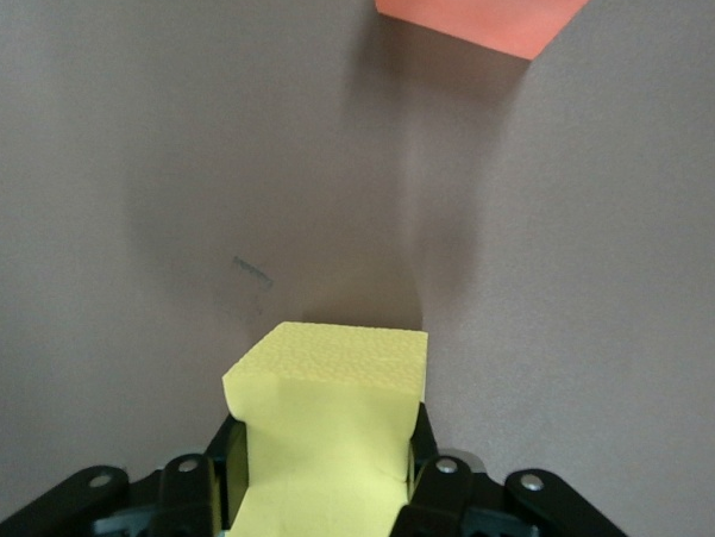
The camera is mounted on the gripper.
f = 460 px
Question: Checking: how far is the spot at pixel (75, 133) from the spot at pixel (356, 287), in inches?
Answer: About 5.4in apart.

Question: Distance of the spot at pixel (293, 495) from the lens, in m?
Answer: Close to 0.137m.

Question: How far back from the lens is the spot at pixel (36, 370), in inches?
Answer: It's roughly 8.6in from the lens.

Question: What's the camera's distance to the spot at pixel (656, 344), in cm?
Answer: The depth is 18.1cm.

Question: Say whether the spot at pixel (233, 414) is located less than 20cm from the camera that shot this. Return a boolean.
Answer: true

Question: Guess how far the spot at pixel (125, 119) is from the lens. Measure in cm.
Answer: That's 19.2cm.

